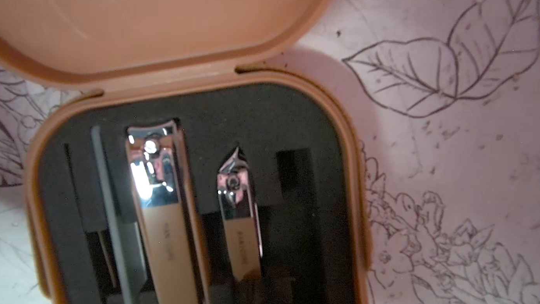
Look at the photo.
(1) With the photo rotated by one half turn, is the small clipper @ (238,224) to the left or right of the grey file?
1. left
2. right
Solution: 1
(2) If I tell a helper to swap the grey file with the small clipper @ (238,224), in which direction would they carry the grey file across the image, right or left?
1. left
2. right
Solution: 2
